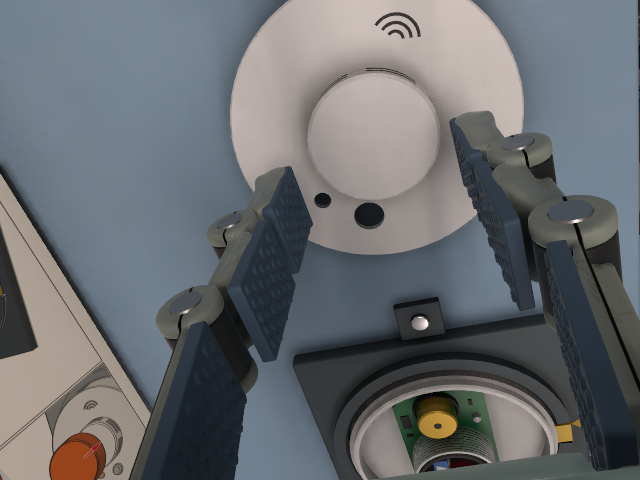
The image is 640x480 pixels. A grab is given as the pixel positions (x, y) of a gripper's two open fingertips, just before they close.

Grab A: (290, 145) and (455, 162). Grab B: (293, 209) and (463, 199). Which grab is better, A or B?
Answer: A

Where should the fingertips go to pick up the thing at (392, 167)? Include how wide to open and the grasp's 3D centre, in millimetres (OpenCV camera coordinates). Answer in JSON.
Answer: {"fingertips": [[285, 136], [467, 129]], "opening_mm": 74, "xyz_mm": [22, -44, 219]}

